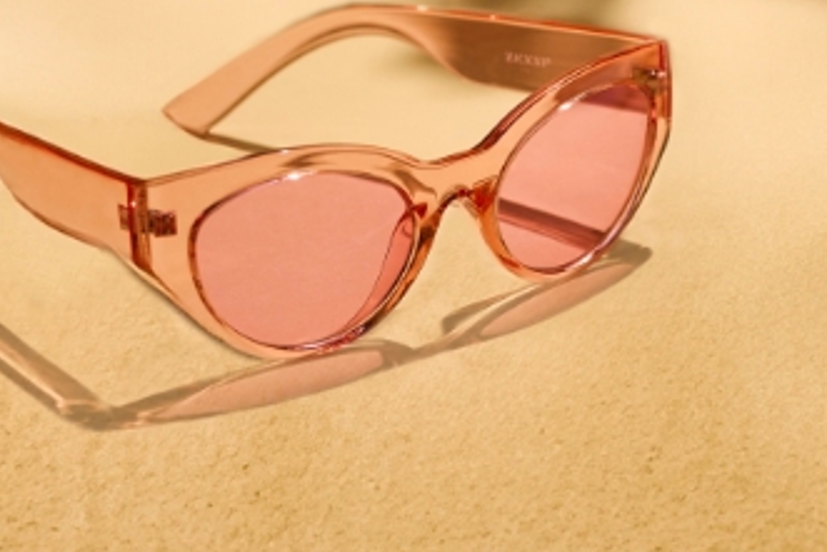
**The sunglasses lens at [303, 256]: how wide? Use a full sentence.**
The span of the sunglasses lens at [303, 256] from edge to edge is 5 cm.

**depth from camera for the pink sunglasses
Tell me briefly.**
The scene depth at the pink sunglasses is 49 cm.

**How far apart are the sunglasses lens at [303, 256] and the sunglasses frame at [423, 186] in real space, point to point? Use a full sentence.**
The sunglasses lens at [303, 256] and the sunglasses frame at [423, 186] sit about 3 cm from each other.

